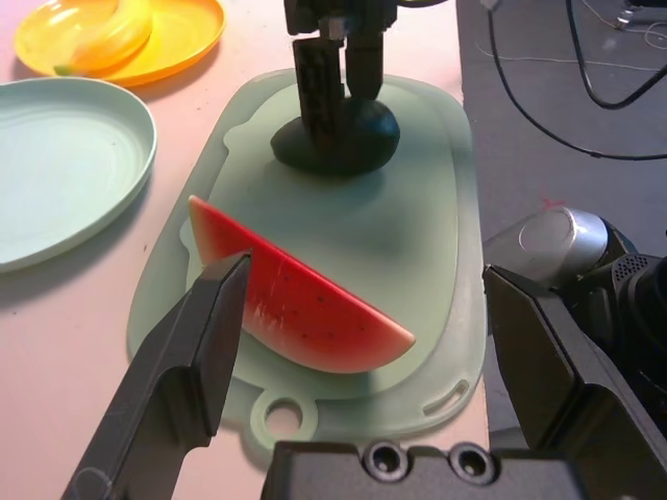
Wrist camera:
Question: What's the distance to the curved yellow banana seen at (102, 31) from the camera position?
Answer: That's 14.2 inches.

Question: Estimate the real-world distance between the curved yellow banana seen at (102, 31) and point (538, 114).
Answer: Roughly 67.3 inches.

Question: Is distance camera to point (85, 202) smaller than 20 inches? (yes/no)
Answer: Yes.

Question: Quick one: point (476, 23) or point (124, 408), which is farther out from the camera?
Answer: Point (476, 23), it's more distant.

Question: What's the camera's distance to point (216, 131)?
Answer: It's 12.6 inches away.

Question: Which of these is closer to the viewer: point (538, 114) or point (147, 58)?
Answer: Point (147, 58) is the nearer one.

